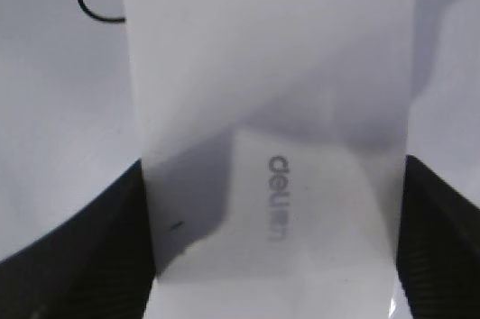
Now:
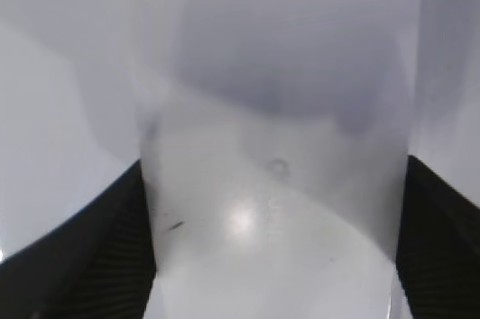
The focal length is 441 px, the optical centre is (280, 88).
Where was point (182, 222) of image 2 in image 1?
moved
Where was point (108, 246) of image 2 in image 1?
on the gripper
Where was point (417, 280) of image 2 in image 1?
on the gripper
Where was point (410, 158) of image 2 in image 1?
on the gripper
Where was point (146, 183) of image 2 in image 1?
on the gripper
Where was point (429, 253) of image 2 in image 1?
on the gripper
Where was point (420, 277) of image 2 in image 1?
on the gripper
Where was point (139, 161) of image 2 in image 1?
on the gripper
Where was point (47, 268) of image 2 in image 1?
on the gripper
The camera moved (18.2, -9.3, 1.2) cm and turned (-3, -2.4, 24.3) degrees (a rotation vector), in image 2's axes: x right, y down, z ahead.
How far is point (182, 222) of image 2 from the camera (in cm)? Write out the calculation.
Same point in image 1: it moved, so can't triangulate
Depth ≈ 10.6 cm
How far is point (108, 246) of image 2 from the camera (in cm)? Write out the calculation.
Same point in image 1: it moves with the camera, so can't triangulate
Depth ≈ 8.1 cm
